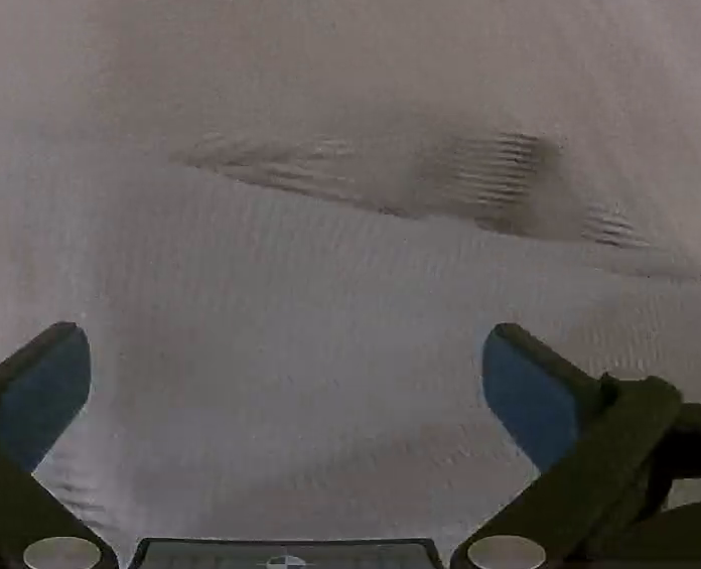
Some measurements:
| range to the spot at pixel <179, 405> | 216 millimetres |
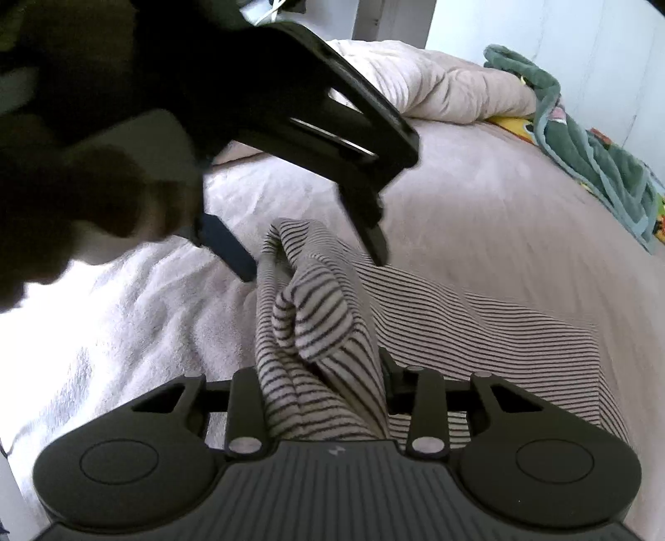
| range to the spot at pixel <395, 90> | 479 millimetres |
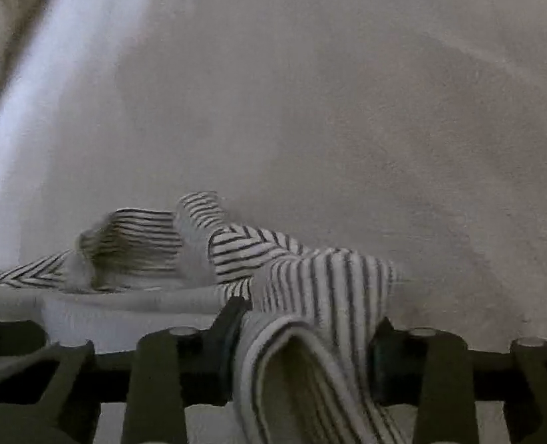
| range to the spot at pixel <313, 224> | 219 millimetres |
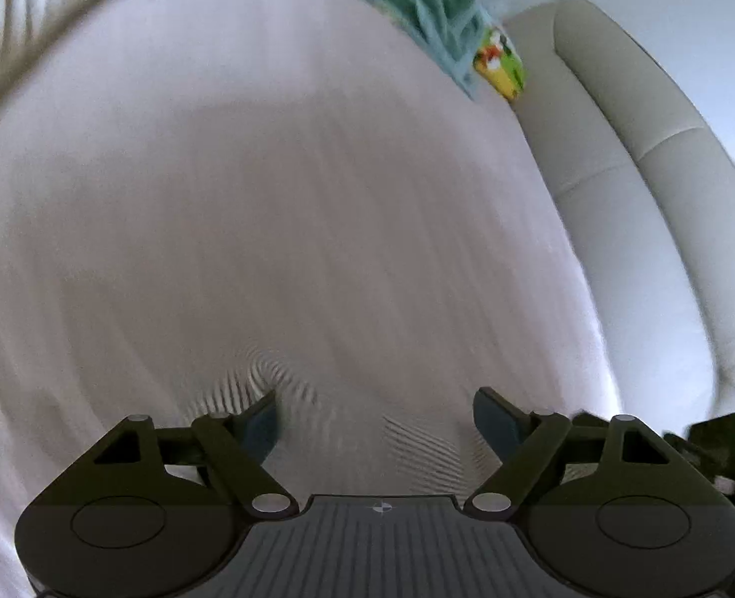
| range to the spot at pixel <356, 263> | 340 millimetres |
